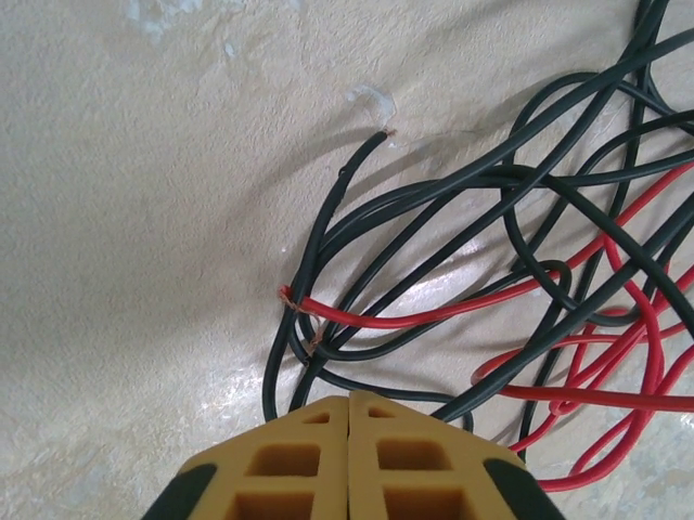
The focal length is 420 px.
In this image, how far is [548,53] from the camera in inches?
5.21

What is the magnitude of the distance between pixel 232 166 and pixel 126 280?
0.041 metres

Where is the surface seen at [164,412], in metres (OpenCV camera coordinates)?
(-0.052, 0.045, 0.122)

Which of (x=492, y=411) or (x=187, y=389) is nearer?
(x=187, y=389)

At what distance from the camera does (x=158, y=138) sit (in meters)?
0.105

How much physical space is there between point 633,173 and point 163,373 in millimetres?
159

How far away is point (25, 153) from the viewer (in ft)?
0.320

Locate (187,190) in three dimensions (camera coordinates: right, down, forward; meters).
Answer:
(-0.041, -0.018, 0.110)

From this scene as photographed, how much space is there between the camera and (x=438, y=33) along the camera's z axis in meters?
0.120

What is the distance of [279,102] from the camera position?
0.367 ft

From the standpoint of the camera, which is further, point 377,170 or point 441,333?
point 441,333

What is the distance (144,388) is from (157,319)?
0.069ft

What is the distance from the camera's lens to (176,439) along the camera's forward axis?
0.410 ft

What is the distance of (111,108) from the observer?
10.1 centimetres

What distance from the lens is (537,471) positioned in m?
0.177

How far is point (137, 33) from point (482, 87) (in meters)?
0.096

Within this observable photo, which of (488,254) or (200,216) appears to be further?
(488,254)

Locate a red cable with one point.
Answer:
[434, 316]
